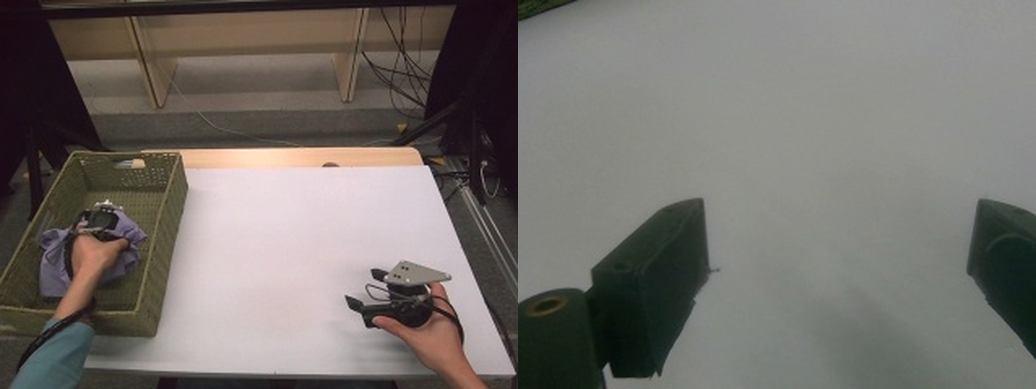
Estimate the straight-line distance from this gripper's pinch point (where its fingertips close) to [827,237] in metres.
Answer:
0.052

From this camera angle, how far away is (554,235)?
0.179 m

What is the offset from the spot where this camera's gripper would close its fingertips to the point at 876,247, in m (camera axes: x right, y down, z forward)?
(0.026, 0.017, 0.044)

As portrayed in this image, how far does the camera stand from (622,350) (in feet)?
0.227

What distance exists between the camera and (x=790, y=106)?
0.223 metres

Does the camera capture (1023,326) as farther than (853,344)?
No

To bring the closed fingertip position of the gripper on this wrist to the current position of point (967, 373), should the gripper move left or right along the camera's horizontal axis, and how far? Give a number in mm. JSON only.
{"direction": "right", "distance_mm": 49}

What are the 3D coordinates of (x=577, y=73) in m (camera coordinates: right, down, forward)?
(-0.146, -0.089, 0.271)

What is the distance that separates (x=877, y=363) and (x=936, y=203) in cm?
8.1

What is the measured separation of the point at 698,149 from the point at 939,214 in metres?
0.135

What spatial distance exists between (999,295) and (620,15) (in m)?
0.361

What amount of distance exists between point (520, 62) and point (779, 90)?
0.683ft

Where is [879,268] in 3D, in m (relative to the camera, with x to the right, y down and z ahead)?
(0.044, 0.032, 0.148)

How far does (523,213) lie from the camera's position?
191 millimetres

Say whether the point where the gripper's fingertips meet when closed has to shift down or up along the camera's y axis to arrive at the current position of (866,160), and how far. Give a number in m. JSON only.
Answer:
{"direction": "up", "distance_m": 0.025}

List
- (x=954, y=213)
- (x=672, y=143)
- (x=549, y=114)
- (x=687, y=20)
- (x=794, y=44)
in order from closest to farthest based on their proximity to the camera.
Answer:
(x=954, y=213) → (x=672, y=143) → (x=549, y=114) → (x=794, y=44) → (x=687, y=20)

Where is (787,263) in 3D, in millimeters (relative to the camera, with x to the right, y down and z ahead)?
(5, 30, 155)

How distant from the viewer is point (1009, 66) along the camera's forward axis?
0.226 meters

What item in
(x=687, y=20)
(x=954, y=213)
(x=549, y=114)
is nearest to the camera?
(x=954, y=213)

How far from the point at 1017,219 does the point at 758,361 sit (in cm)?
10.0

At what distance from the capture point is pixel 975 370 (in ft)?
0.392

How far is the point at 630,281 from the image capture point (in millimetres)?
66

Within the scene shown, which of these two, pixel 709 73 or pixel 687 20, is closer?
pixel 709 73

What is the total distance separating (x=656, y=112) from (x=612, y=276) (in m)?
0.185

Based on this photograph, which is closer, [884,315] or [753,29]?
[884,315]

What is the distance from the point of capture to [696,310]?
14.7 cm

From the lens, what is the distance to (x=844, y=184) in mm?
179
